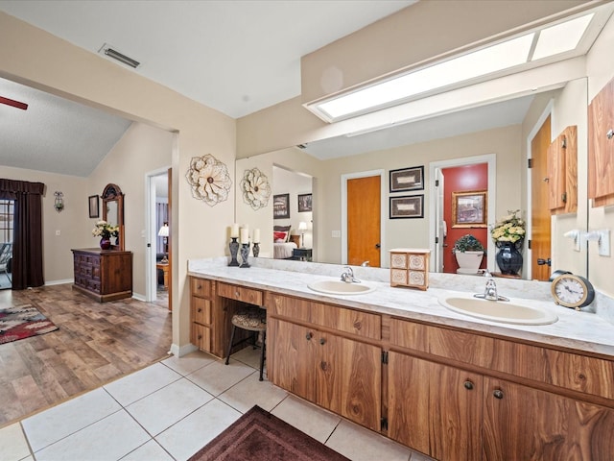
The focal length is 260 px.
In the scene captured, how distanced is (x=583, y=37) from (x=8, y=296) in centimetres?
777

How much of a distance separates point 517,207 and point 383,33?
1.33m

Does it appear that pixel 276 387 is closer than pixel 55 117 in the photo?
Yes

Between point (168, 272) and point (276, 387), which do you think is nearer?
point (276, 387)

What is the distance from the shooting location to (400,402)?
1.33 m

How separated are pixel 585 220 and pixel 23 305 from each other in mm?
6553

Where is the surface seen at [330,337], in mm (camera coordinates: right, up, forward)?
(144, -655, 1564)

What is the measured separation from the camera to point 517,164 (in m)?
1.55

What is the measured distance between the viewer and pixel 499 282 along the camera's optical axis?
1561 mm

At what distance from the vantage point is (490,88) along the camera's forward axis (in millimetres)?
1553

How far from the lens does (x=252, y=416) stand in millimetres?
1660

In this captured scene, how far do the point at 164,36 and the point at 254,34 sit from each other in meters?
0.62

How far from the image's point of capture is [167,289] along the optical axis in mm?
4785

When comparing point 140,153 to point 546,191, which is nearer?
point 546,191

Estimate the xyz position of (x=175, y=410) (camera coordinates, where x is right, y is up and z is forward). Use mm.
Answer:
(-888, -1211, 1721)

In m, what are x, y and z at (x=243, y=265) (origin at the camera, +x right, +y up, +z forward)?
(-0.67, -0.37, 2.70)

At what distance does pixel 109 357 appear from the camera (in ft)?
7.95

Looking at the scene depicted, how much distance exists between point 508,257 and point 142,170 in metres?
4.97

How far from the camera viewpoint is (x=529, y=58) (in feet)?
4.45

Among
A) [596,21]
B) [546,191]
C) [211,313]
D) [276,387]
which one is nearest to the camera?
[596,21]

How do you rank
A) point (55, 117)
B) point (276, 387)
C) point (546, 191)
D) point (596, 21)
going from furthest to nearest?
point (55, 117) > point (276, 387) > point (546, 191) > point (596, 21)

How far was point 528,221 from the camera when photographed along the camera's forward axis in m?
1.53

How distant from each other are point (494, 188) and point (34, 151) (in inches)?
285
